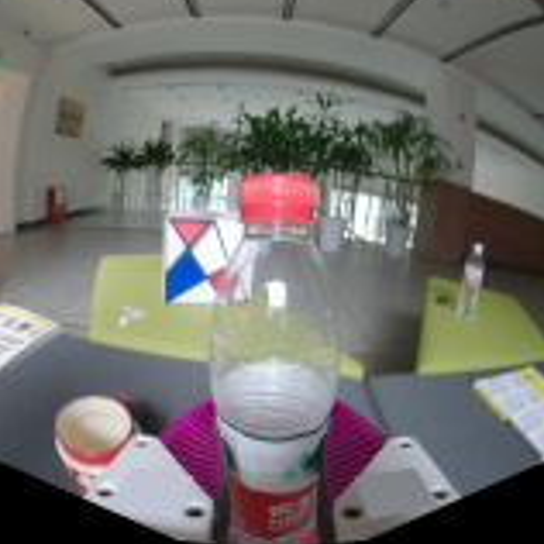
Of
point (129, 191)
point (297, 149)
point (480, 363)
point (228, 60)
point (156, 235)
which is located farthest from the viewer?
point (129, 191)

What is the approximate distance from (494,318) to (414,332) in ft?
2.894

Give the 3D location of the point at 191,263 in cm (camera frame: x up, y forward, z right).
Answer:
(2.1, 69.1, -19.0)

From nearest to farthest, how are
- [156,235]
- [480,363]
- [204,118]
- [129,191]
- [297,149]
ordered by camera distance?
[480,363], [297,149], [156,235], [129,191], [204,118]

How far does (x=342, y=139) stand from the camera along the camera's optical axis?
131.72 inches

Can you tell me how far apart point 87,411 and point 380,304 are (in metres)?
2.092

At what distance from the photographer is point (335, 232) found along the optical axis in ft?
11.554

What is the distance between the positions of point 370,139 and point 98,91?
507.3cm

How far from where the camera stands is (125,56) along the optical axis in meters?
3.670

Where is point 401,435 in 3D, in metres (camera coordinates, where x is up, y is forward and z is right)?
(-0.229, 0.349, 0.182)

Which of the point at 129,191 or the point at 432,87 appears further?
the point at 129,191

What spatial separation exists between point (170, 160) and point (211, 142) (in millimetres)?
874

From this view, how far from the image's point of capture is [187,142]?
17.414ft

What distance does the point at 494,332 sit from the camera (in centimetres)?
70.9

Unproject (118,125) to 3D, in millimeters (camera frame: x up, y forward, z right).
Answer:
(3255, 5453, -3382)

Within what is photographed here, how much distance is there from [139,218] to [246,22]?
3652 millimetres

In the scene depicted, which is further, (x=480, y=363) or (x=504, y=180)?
(x=504, y=180)

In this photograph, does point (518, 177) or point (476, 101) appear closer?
point (476, 101)

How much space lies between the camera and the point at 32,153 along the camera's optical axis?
3.162 m

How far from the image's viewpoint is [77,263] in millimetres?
2238

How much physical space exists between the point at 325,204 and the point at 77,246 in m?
3.955

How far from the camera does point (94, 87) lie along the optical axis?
4.159 metres

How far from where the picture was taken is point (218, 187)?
559.6cm
